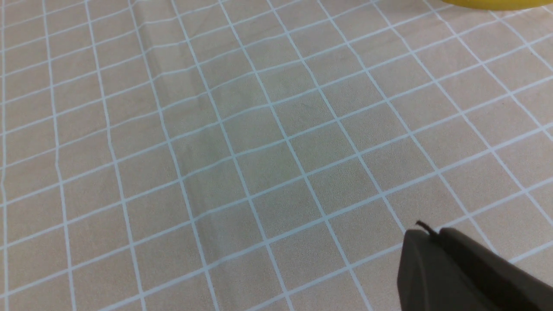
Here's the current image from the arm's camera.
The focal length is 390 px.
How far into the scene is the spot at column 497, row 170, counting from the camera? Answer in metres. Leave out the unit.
0.304
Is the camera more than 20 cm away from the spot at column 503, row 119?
Yes
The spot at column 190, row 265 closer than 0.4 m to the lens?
Yes
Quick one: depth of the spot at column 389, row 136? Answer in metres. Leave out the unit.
0.330
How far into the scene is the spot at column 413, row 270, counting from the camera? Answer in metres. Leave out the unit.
0.103
